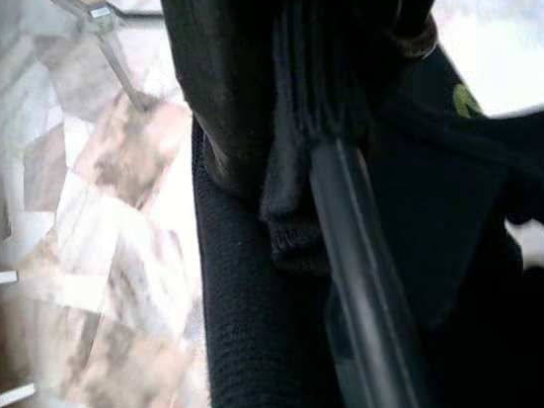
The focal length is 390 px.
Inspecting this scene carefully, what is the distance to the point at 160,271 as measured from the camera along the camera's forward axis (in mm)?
1041

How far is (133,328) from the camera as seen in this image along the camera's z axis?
1078 mm

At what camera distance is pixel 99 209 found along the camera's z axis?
115.9cm

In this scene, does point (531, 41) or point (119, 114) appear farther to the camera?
point (119, 114)

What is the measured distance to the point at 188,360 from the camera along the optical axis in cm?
98.6

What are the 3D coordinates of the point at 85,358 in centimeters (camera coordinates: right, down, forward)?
(-57.4, 47.4, 117.0)

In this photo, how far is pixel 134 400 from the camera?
3.496 ft

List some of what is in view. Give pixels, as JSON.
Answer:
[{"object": "dark hanger bar", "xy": [363, 303]}]

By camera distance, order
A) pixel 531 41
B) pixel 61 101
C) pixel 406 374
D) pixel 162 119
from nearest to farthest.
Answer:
pixel 406 374, pixel 531 41, pixel 162 119, pixel 61 101

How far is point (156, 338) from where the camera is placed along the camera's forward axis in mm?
1037

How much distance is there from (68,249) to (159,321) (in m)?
0.427

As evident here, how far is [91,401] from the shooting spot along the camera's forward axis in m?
1.150

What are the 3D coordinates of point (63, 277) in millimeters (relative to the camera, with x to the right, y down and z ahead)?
(-670, 235, 1232)

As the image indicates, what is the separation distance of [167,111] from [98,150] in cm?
28.4

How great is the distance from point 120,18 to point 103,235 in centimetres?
63.7

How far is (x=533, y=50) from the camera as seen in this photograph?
68.7cm

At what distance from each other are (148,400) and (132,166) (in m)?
0.647
